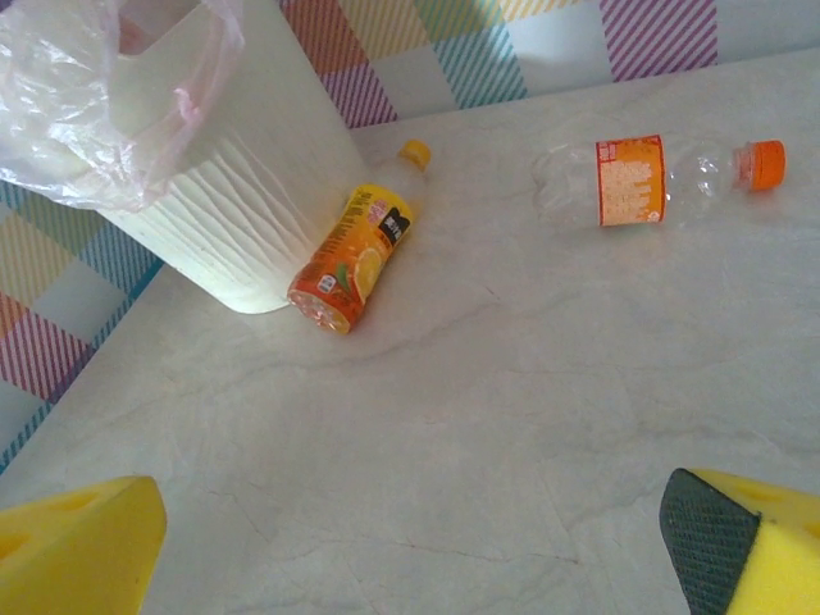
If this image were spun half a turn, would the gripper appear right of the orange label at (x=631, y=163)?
Yes.

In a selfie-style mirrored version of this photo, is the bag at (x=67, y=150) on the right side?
Yes.

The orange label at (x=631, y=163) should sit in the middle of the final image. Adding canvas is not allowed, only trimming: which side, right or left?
Left.

